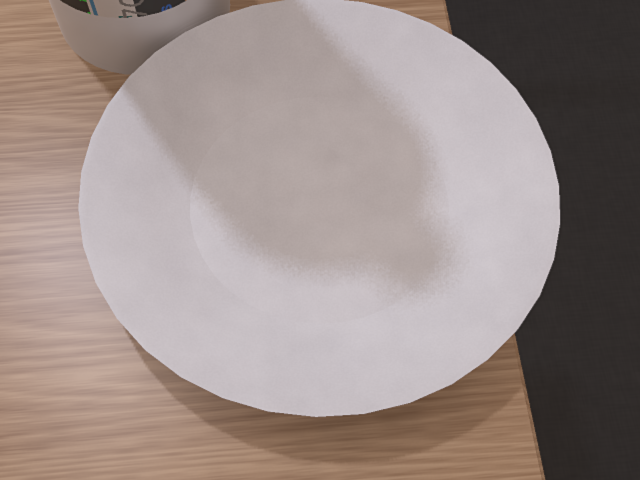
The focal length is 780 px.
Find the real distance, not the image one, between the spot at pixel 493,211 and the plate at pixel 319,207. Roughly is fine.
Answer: 76 mm
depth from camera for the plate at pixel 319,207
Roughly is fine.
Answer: 349 mm
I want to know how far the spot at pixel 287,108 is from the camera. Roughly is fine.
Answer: 372 mm
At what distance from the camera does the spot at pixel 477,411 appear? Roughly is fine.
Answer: 313 mm
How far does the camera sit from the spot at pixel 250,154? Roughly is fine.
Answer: 360 mm
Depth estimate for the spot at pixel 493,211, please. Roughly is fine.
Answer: 341 mm
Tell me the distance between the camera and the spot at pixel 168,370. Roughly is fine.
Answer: 318 mm
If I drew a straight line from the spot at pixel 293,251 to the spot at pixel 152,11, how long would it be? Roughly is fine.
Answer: 124 mm
